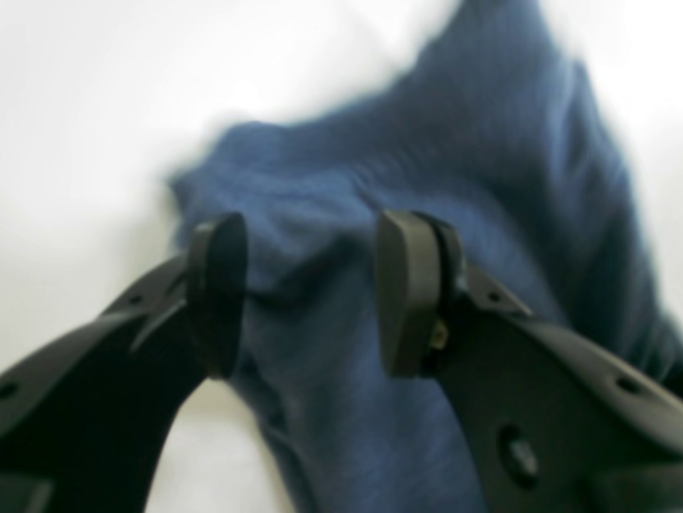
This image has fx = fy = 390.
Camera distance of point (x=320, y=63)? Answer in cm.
approximately 17.4 cm
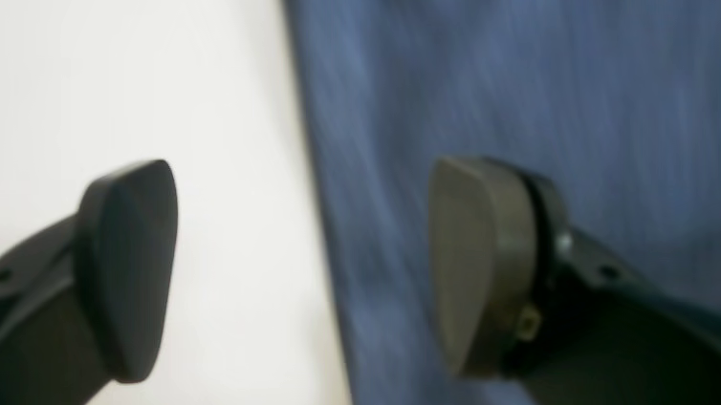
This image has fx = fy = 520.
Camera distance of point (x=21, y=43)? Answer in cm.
approximately 25.2 cm
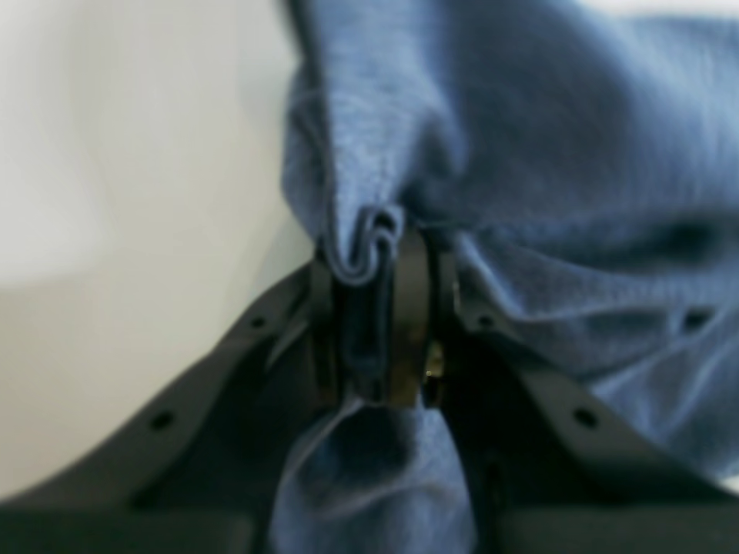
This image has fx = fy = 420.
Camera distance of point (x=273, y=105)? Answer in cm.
approximately 11.3 cm
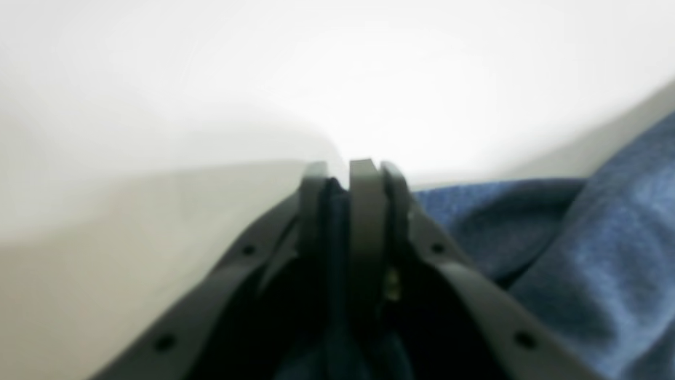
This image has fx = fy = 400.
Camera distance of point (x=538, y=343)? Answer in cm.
approximately 5.9 cm
